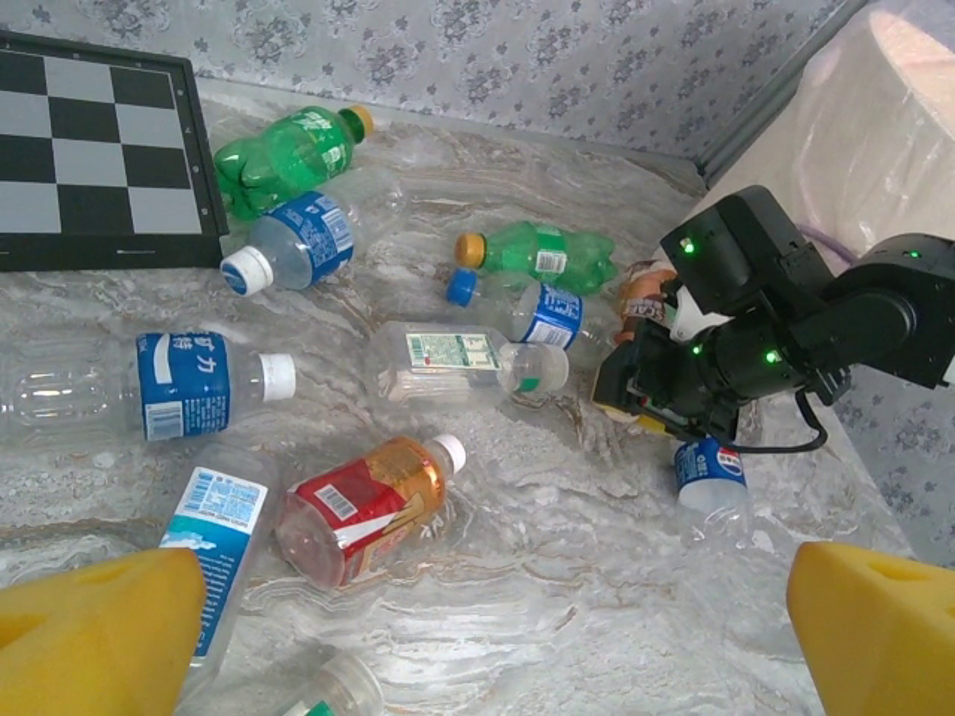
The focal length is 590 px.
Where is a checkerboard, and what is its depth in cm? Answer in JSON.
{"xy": [108, 185], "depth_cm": 39.0}
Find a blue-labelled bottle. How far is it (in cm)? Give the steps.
Position in the image: (317, 231)
Edge pixels: (296, 199), (333, 272)
Apparent size = √((333 - 296)² + (272 - 199)²) = 82 px
True size ≈ 5.8 cm
Distance = focal length × true size / apparent size = 590 × 5.8 / 82 = 41.7 cm
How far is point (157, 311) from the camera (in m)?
0.41
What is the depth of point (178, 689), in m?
0.09
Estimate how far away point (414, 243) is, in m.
0.54
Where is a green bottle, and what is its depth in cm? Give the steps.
Position in the image: (572, 261)
Edge pixels: (532, 275), (544, 226)
Apparent size = √((544 - 532)² + (275 - 226)²) = 50 px
True size ≈ 4.8 cm
Distance = focal length × true size / apparent size = 590 × 4.8 / 50 = 56.6 cm
